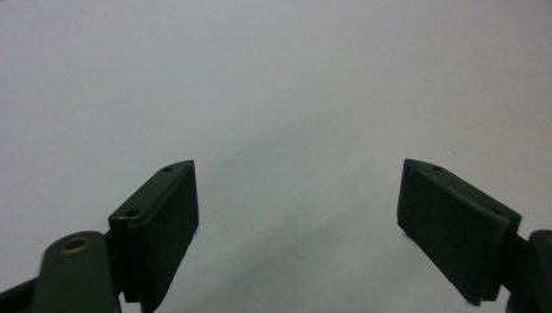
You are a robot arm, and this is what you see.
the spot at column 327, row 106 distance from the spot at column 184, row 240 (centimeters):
12.6
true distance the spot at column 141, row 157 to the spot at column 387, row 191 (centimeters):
13.9
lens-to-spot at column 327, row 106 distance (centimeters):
18.1
